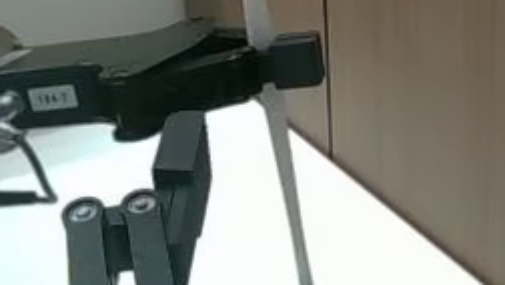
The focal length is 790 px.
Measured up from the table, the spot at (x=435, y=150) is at 8.3cm.
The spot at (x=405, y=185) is 3.5cm above the table.
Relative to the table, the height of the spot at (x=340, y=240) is 0.0cm.
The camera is 35.7cm above the table.
